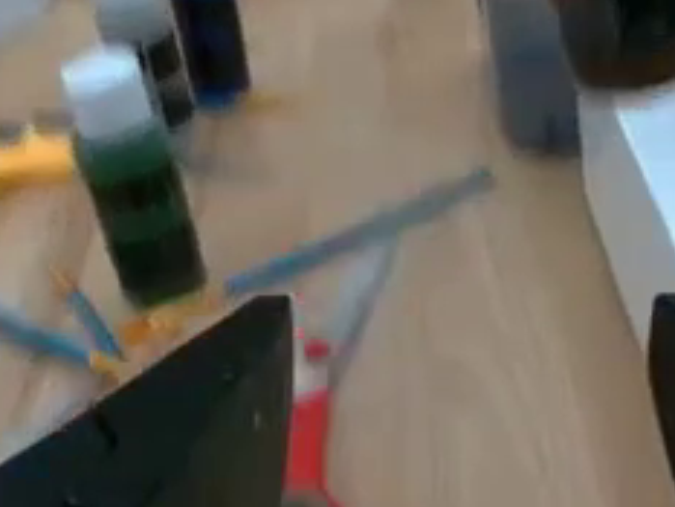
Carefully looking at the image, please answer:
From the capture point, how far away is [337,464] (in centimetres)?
30.0

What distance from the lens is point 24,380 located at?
0.346 m

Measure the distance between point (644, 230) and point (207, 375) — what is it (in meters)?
0.220

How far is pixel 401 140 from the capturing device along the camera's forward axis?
0.445 meters

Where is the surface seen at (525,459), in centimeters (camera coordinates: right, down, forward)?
(5.8, 6.3, 29.3)

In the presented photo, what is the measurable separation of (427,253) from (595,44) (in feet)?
0.594

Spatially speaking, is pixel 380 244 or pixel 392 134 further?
pixel 392 134

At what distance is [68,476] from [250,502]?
26 millimetres

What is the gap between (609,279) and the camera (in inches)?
13.81

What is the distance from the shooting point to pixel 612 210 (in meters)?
0.325

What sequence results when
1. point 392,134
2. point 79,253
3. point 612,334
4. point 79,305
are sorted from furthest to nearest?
1. point 392,134
2. point 79,253
3. point 79,305
4. point 612,334

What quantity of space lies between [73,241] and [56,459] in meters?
0.355

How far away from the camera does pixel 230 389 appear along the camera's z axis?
0.264 feet

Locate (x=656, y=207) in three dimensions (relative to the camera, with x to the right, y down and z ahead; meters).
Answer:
(0.087, -0.013, 0.252)

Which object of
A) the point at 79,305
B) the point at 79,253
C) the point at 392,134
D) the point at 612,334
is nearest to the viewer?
the point at 612,334

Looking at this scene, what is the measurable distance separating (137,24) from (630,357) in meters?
0.253

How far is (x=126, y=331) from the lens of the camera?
1.169 ft

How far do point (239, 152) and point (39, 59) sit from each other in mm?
186

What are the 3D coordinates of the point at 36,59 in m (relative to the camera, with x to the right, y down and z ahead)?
(-0.182, -0.118, 0.563)

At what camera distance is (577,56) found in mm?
209

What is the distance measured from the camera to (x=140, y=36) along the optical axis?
1.370 feet

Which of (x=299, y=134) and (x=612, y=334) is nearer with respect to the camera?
(x=612, y=334)

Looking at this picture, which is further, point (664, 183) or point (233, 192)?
point (233, 192)
